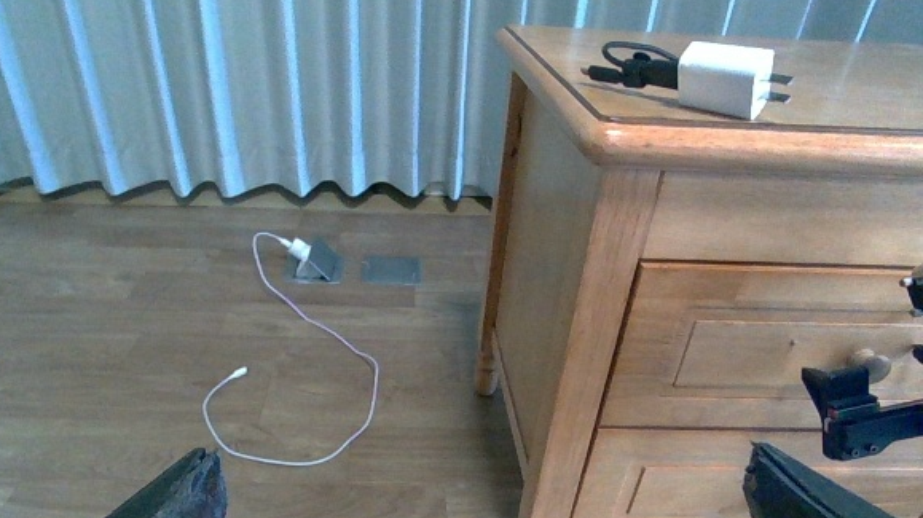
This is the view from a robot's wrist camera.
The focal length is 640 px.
[request] From the camera, how far is the charger at pixel (726, 77)? Roughly is fine.
[reply] 0.37 meters
[request] Lateral shift needed to align the end effector with the charger at pixel (726, 77)? Roughly is fine.
[reply] Right: 0.17 meters
[request] To center the gripper's aim on the charger at pixel (726, 77), which vertical direction in the camera picture?
[reply] Up
